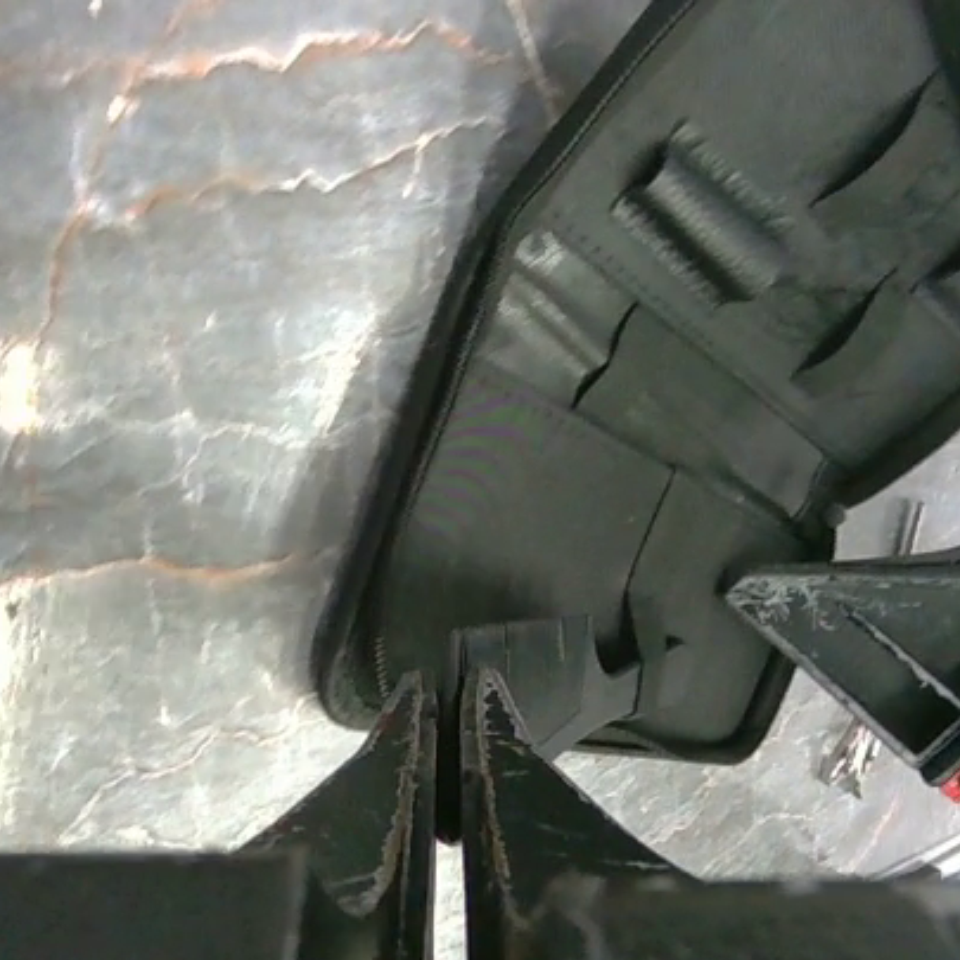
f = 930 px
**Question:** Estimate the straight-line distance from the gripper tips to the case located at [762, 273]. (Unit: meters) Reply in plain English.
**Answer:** Approximately 0.147 metres.

